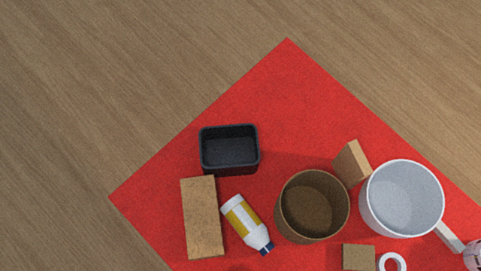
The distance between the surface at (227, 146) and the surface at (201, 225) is 18 cm.
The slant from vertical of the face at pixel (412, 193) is 17 deg.
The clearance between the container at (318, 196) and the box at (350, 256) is 3 cm.
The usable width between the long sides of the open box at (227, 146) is 7 cm.
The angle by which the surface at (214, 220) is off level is 1 deg.
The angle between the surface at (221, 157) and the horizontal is 0 deg.
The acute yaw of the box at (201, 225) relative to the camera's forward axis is 11 deg.
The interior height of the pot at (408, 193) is 10 cm.
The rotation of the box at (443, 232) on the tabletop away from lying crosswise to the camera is 51 deg.
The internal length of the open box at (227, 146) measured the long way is 10 cm.
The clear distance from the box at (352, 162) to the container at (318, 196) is 4 cm.
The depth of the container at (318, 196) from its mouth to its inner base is 13 cm.
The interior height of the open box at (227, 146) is 7 cm.
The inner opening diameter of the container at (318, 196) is 11 cm.
